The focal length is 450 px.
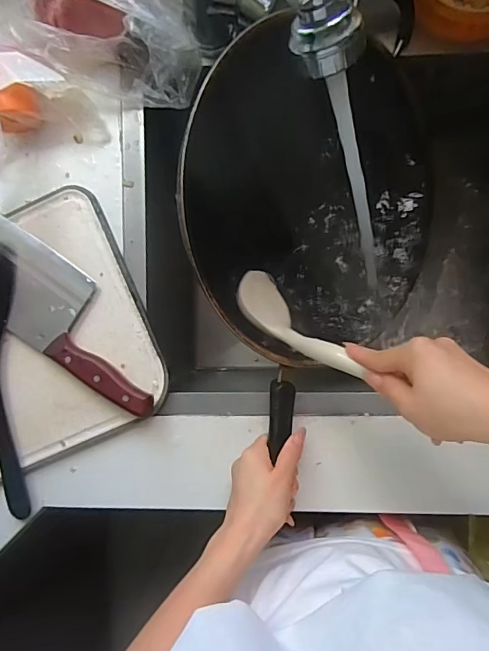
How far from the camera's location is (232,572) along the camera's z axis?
1.229 ft

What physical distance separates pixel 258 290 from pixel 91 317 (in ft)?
0.607

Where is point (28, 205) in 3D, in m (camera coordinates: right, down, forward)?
(-0.237, -0.131, 0.516)

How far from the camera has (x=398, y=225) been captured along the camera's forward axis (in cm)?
54.4

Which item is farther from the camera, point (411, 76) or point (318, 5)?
point (411, 76)

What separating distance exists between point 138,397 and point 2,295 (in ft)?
0.630

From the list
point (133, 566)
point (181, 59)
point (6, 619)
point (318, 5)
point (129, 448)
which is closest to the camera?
point (318, 5)

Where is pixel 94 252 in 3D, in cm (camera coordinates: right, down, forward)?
(-16.1, -7.8, 50.1)

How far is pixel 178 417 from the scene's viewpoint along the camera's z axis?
0.497 meters

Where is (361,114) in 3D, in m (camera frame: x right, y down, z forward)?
(0.129, -0.231, 0.502)

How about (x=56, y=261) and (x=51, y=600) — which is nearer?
(x=56, y=261)

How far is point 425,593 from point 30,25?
590mm

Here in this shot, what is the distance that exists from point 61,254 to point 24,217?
60mm

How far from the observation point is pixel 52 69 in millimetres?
478

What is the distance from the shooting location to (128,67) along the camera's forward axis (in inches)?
19.38

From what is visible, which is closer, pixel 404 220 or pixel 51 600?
pixel 404 220

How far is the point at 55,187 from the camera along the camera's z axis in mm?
516

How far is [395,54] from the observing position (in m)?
0.470

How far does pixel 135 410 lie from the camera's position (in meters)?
0.461

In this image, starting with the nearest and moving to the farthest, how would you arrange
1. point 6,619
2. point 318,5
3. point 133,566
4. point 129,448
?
point 318,5, point 129,448, point 6,619, point 133,566

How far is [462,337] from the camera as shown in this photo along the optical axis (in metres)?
0.626

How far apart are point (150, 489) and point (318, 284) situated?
30.9cm

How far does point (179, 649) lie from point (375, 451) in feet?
0.895
